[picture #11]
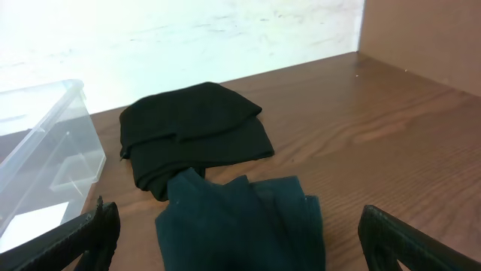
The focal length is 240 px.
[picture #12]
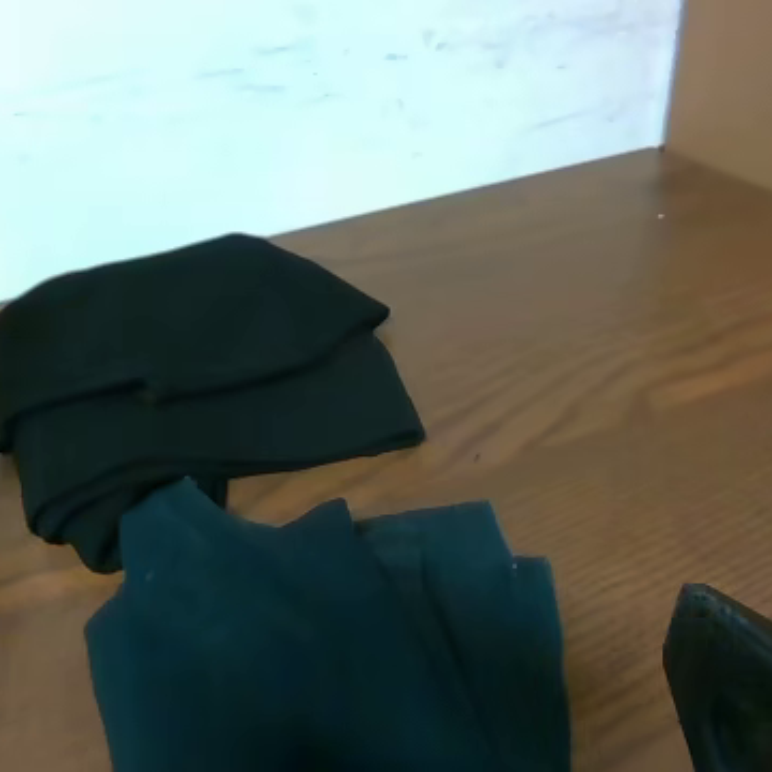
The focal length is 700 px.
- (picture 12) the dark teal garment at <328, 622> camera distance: 24.2 centimetres
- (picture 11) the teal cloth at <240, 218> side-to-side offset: 0.2 centimetres to the right
